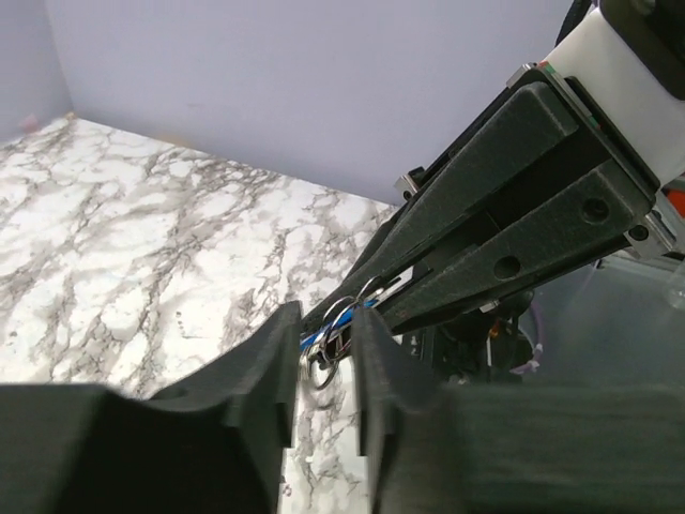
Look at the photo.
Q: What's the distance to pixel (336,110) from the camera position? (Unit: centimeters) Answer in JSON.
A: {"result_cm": 72.0}
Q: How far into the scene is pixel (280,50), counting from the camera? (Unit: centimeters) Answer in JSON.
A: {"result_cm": 67.9}
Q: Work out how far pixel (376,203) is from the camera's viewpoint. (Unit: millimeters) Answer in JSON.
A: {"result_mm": 771}
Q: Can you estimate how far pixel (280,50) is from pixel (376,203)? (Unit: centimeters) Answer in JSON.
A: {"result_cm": 30.1}
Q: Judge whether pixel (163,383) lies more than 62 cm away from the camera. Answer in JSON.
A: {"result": false}
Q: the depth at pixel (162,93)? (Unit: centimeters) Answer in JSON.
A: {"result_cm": 76.9}
